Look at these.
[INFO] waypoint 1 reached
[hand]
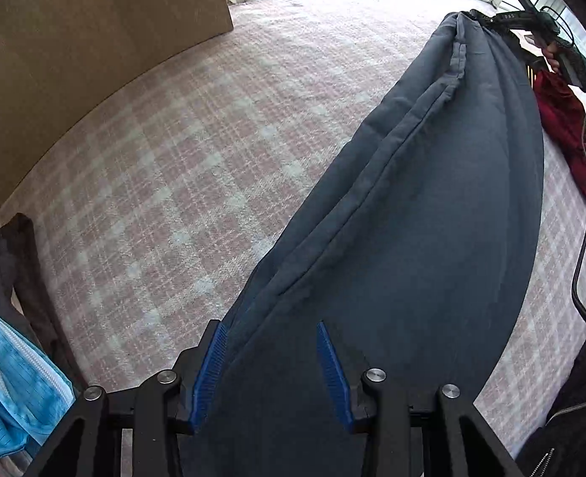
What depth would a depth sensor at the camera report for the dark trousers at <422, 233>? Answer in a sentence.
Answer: Looking through the camera, the dark trousers at <422, 233> are about 18.9 centimeters away.
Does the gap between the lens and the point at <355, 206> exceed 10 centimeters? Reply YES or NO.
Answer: YES.
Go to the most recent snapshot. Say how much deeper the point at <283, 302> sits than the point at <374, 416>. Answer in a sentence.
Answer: How much farther the point at <283, 302> is than the point at <374, 416> from the camera: 11.3 centimeters.
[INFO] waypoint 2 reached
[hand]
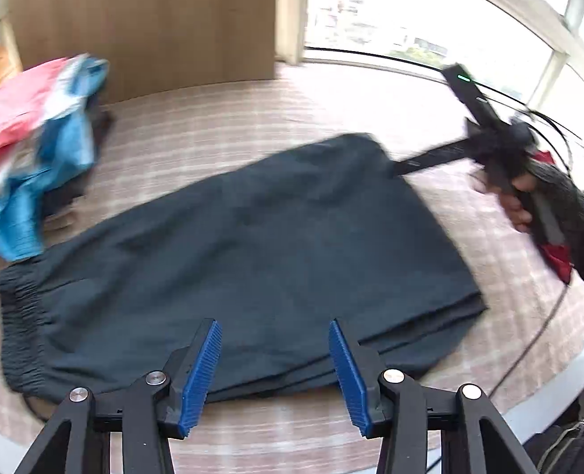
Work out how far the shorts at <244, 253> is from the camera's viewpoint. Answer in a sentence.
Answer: The shorts at <244, 253> appear at a camera distance of 25.4 centimeters.
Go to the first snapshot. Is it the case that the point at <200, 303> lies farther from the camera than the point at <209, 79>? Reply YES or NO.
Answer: NO.
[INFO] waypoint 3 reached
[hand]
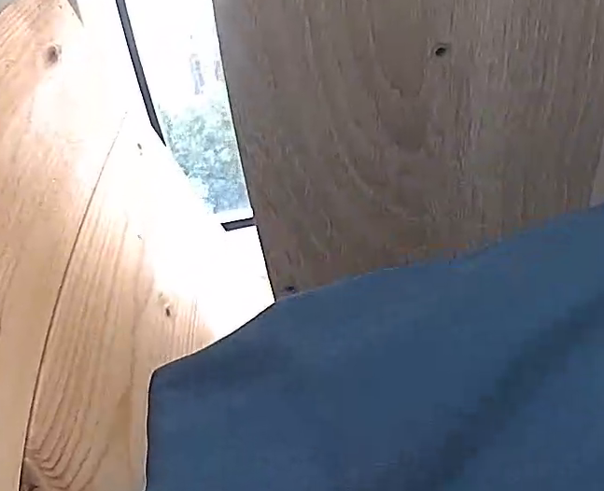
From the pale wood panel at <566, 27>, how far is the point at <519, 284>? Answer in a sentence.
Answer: Taking depth into account, the pale wood panel at <566, 27> and the point at <519, 284> are 14.6 centimeters apart.
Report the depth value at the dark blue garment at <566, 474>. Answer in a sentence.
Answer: Along the camera's viewing axis, the dark blue garment at <566, 474> is 11.4 centimeters out.
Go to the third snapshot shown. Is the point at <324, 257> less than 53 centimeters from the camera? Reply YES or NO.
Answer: YES.
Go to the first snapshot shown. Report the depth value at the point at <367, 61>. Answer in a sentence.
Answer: Measured from the camera, the point at <367, 61> is 25.3 centimeters away.
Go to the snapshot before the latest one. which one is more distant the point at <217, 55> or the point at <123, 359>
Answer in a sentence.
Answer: Between the point at <217, 55> and the point at <123, 359>, the greater distance from the camera belongs to the point at <217, 55>.
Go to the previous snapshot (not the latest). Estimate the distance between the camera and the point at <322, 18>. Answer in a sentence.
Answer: The point at <322, 18> sits 49.4 centimeters from the camera.
